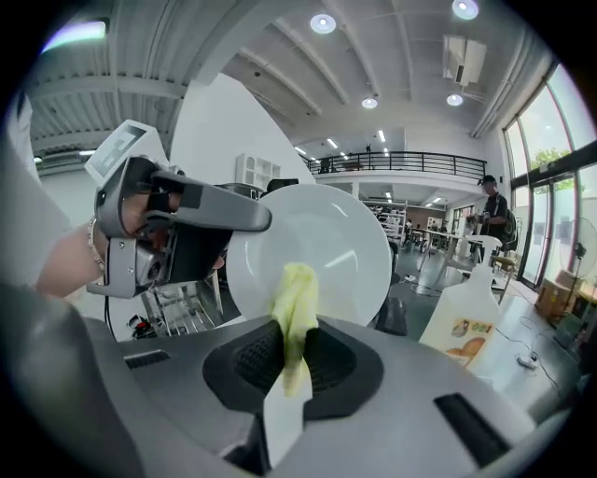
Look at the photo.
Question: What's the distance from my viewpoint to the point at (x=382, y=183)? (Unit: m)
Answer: 4.7 meters

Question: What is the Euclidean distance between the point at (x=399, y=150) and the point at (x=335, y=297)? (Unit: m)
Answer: 6.9 meters

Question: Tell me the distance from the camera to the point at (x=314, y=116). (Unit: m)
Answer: 4.8 meters

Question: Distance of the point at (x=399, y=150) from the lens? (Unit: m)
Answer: 4.3 meters

